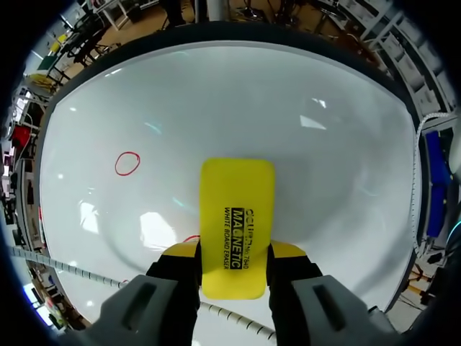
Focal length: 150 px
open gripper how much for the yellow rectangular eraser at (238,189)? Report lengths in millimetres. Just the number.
44
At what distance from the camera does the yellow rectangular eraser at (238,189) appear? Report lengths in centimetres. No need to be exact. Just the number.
9
